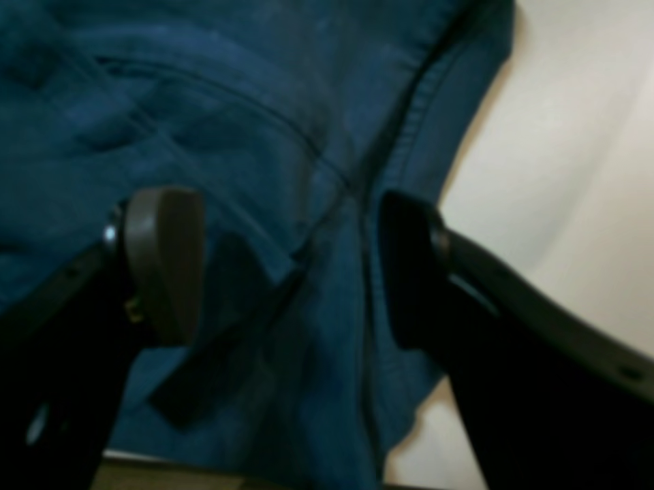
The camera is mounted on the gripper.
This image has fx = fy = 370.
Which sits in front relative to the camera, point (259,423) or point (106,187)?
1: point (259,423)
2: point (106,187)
2
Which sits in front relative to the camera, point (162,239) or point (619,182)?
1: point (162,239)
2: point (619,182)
1
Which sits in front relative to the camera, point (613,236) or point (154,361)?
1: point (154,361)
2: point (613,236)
1
